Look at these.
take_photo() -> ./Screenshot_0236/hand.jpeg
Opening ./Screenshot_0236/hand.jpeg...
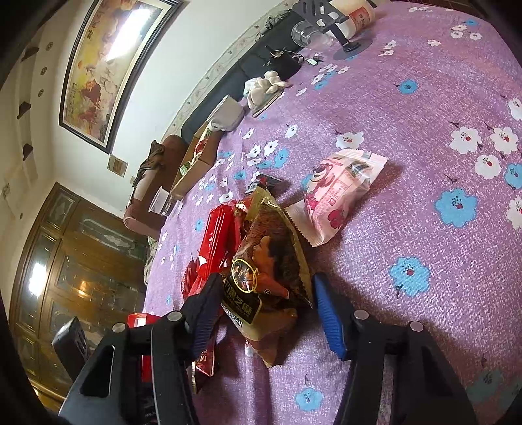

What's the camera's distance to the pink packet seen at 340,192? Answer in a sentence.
Along the camera's viewing axis, the pink packet seen at 340,192 is 117 mm out.
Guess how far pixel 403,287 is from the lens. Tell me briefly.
The camera is separated from pixel 403,287 by 83 mm.
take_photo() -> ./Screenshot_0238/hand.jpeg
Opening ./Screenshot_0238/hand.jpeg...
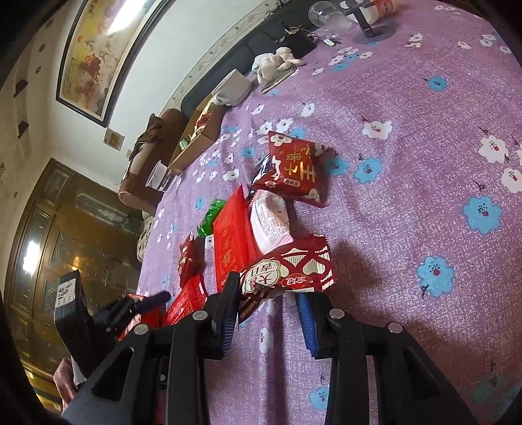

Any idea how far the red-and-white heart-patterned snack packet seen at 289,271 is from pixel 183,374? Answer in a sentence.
A string stretched from the red-and-white heart-patterned snack packet seen at 289,271 to pixel 183,374 would measure 67 mm.
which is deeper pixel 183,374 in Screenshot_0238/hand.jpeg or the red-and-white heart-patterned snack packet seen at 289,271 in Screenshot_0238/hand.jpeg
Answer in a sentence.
Comparing how far pixel 183,374 in Screenshot_0238/hand.jpeg and the red-and-white heart-patterned snack packet seen at 289,271 in Screenshot_0238/hand.jpeg are from the camera, the farther is the red-and-white heart-patterned snack packet seen at 289,271 in Screenshot_0238/hand.jpeg.
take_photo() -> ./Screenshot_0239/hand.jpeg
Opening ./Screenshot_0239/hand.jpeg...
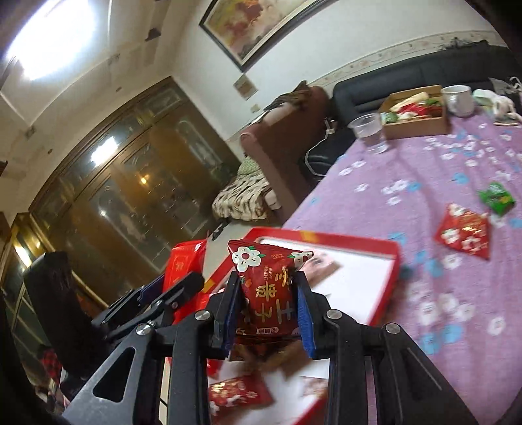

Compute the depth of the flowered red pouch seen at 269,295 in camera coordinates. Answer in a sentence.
The range from the camera to the flowered red pouch seen at 269,295 is 102 mm.
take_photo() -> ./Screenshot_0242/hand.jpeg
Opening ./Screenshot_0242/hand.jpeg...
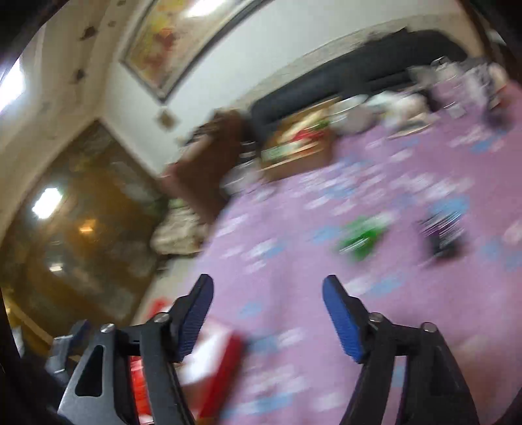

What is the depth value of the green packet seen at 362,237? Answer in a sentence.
Measured from the camera, the green packet seen at 362,237 is 205 mm away.
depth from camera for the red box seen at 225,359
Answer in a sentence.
The camera sees the red box seen at 225,359 at a depth of 188 mm.
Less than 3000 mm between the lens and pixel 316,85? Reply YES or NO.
YES
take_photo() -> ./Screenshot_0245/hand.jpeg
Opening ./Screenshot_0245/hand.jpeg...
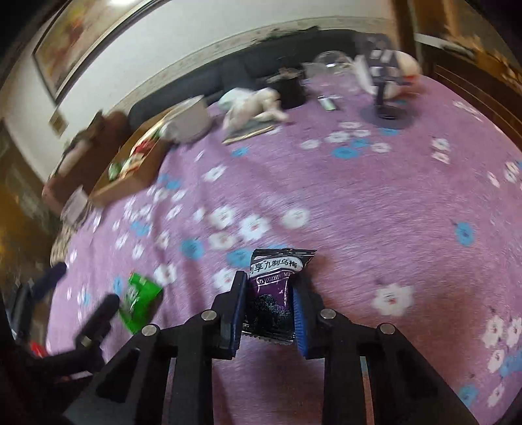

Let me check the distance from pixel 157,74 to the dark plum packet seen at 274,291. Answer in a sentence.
The vector from pixel 157,74 to the dark plum packet seen at 274,291 has a length of 1740 mm.
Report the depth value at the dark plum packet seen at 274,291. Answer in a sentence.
In this image, the depth of the dark plum packet seen at 274,291 is roughly 99 mm.
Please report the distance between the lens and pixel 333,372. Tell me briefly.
Pixel 333,372 sits 47 mm from the camera.
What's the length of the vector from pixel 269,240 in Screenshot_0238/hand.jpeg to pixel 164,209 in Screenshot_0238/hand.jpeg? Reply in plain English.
Straight-line distance, pixel 269,240 in Screenshot_0238/hand.jpeg to pixel 164,209 in Screenshot_0238/hand.jpeg: 400 mm.
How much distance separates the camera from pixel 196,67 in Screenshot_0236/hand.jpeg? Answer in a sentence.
Pixel 196,67 in Screenshot_0236/hand.jpeg lies at roughly 1191 mm from the camera.
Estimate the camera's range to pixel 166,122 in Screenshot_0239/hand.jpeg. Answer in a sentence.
From the lens, pixel 166,122 in Screenshot_0239/hand.jpeg is about 2599 mm away.
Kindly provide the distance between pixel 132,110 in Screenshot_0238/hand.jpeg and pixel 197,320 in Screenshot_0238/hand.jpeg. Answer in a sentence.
In the real scene, pixel 132,110 in Screenshot_0238/hand.jpeg and pixel 197,320 in Screenshot_0238/hand.jpeg are separated by 2351 mm, point to point.
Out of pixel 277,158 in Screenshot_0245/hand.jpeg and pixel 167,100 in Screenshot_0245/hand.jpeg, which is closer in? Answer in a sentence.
Comparing pixel 277,158 in Screenshot_0245/hand.jpeg with pixel 167,100 in Screenshot_0245/hand.jpeg, the nearer to the camera is pixel 277,158 in Screenshot_0245/hand.jpeg.
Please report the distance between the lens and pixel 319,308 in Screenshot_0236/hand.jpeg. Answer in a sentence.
The distance between the lens and pixel 319,308 in Screenshot_0236/hand.jpeg is 97 mm.
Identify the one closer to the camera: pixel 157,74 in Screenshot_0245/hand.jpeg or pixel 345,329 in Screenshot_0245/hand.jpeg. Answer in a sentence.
The nearer to the camera, of pixel 157,74 in Screenshot_0245/hand.jpeg and pixel 345,329 in Screenshot_0245/hand.jpeg, is pixel 345,329 in Screenshot_0245/hand.jpeg.
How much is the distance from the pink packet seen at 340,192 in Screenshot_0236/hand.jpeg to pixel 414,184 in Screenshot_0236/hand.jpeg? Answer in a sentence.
distance from the pink packet seen at 340,192 in Screenshot_0236/hand.jpeg to pixel 414,184 in Screenshot_0236/hand.jpeg is roughly 51 mm
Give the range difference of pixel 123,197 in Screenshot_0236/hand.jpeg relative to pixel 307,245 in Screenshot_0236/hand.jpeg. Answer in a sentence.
The offset in depth of pixel 123,197 in Screenshot_0236/hand.jpeg relative to pixel 307,245 in Screenshot_0236/hand.jpeg is 2395 mm.
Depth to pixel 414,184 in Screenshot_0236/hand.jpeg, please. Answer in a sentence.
The camera sees pixel 414,184 in Screenshot_0236/hand.jpeg at a depth of 98 mm.
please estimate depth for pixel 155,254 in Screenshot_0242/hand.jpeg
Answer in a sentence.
Pixel 155,254 in Screenshot_0242/hand.jpeg lies at roughly 2820 mm from the camera.
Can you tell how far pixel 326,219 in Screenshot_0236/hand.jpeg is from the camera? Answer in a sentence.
Relative to the camera, pixel 326,219 in Screenshot_0236/hand.jpeg sits at a depth of 123 mm.
